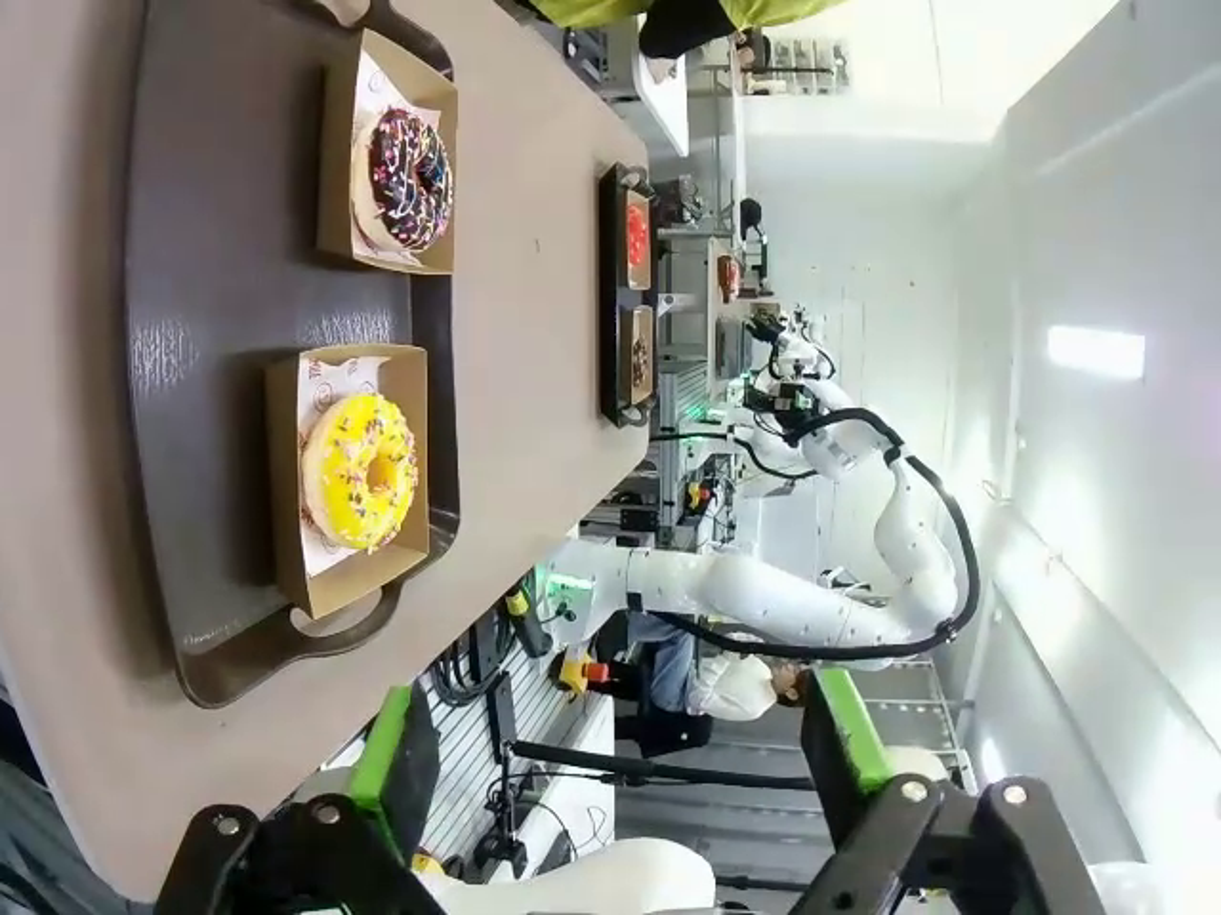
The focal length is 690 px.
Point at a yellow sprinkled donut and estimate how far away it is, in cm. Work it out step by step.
Pixel: (359, 471)
Endpoints: (355, 395), (363, 549)
Apparent span = sqrt((363 - 355)**2 + (549 - 395)**2) = 154 px
Actual span ~ 9.1 cm
Depth = focal length * actual span / apparent span = 690 * 9.1 / 154 = 40.8 cm
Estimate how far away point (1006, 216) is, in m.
3.640
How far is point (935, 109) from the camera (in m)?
3.661
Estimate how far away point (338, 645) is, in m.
0.376
